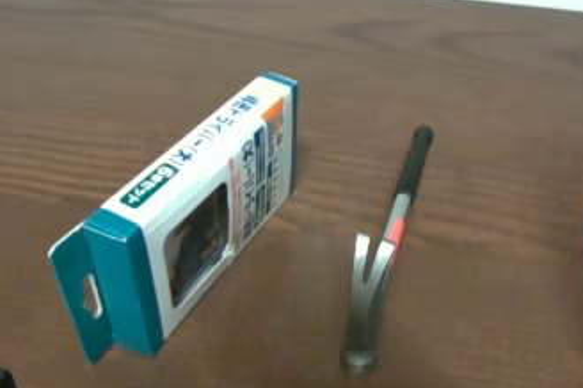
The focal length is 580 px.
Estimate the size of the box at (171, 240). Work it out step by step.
Real size ≈ 14.2 cm
Endpoints: (74, 324), (295, 135)
Size in pixels = √((295 − 74)² + (324 − 135)²) = 291 px
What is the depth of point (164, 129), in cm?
39.3
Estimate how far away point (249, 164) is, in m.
0.280
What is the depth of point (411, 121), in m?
0.421
